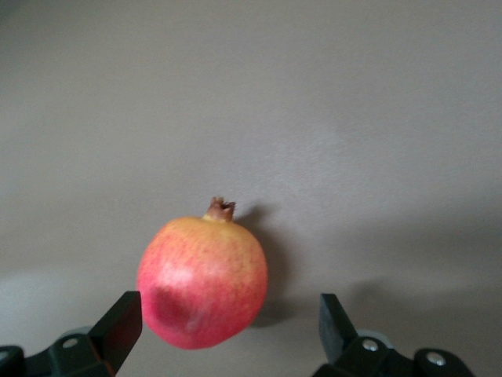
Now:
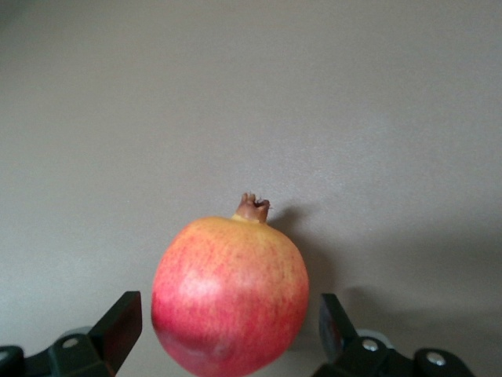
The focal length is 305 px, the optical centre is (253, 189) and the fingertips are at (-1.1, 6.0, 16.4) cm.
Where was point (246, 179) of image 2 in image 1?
[219, 181]
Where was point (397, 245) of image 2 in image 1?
[343, 239]
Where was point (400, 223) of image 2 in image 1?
[345, 220]
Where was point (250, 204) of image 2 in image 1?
[218, 207]
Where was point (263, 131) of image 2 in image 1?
[233, 139]
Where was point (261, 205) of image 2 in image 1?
[227, 207]
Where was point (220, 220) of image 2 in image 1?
[193, 220]
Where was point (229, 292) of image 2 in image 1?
[198, 280]
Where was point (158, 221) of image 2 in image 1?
[143, 217]
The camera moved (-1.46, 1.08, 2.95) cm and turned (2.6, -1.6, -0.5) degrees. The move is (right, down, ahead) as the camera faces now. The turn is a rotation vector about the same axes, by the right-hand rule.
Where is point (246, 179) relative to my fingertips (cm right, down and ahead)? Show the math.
In image 1: (219, 181)
Lens distortion: small
Corrected for the turn = (219, 181) rotated by (-2.6, 1.6, 0.5) degrees = (228, 195)
Disparity in x = 228 - 246 = -18 px
Pixels from centre = 228 - 253 = -25 px
Depth = (focal length * move right - pixels from centre * move ahead) / disparity = (305 * (-1.46) - (-25) * 2.95) / (-18) = (-445.3 - (-73.75)) / (-18) = -371.55 / (-18) = 20.6 cm
Right of the camera = (x - centre x) * depth / focal length = (246 - 253) * 20.6 / 305 = -0.5 cm
Down from the camera = (y - centre y) * depth / focal length = (179 - 189) * 20.6 / 305 = -0.7 cm
Offset = (right, down, depth) - fingertips = (-0.5, -0.7, 20.6) - (-1.1, 6.0, 16.4) = (0.6, -6.7, 4.2) cm
Is that point where the fingertips would close? no
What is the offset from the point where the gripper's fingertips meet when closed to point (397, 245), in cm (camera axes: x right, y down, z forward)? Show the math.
In image 1: (343, 239)
Lens distortion: small
Corrected for the turn = (343, 239) rotated by (-2.6, 1.6, 0.5) degrees = (353, 255)
Disparity in x = 353 - 397 = -44 px
Pixels from centre = 353 - 253 = 100 px
Depth = (focal length * move right - pixels from centre * move ahead) / disparity = (305 * (-1.46) - 100 * 2.95) / (-44) = (-445.3 - 295) / (-44) = -740.3 / (-44) = 16.8 cm
Right of the camera = (x - centre x) * depth / focal length = (397 - 253) * 16.8 / 305 = 7.9 cm
Down from the camera = (y - centre y) * depth / focal length = (245 - 189) * 16.8 / 305 = 3.1 cm
Offset = (right, down, depth) - fingertips = (7.9, 3.1, 16.8) - (-1.1, 6.0, 16.4) = (9.0, -2.9, 0.4) cm
Is that point where the fingertips would close? no
